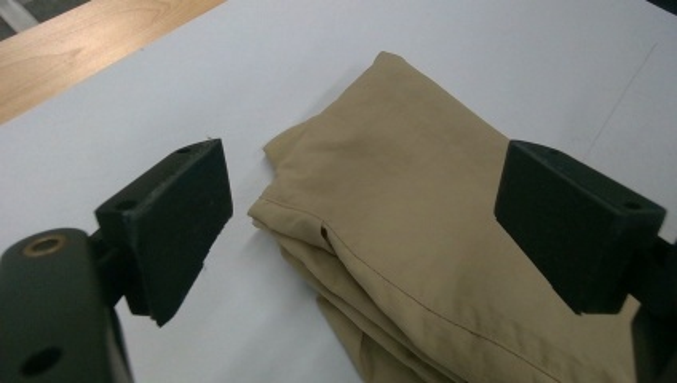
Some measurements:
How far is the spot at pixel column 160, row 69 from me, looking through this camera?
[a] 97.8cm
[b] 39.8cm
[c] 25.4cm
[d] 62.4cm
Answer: [c] 25.4cm
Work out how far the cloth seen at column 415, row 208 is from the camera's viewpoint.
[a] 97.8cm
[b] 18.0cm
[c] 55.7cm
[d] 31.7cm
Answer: [b] 18.0cm
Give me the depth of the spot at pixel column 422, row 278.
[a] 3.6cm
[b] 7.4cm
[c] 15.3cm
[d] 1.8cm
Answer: [c] 15.3cm
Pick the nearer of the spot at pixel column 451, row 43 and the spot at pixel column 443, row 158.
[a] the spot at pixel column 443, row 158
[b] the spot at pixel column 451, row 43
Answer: [a] the spot at pixel column 443, row 158
